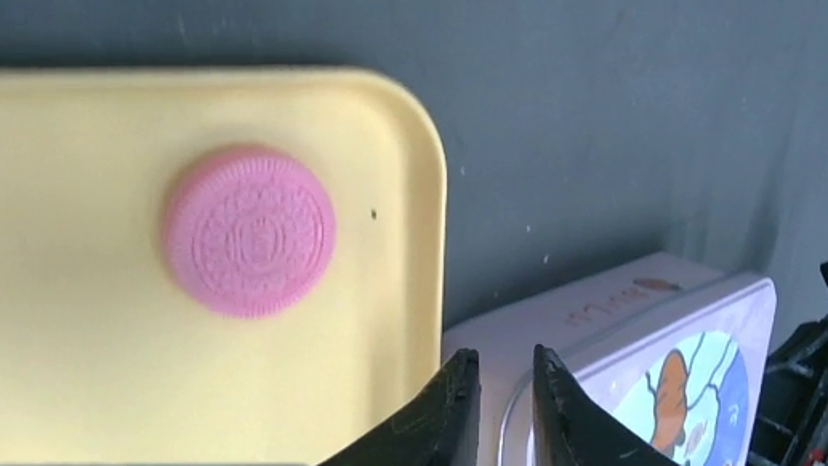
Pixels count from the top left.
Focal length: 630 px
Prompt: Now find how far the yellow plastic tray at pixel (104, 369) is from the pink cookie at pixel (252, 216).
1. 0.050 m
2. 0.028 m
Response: 1

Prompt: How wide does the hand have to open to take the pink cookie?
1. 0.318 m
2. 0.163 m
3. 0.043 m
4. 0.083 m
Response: 3

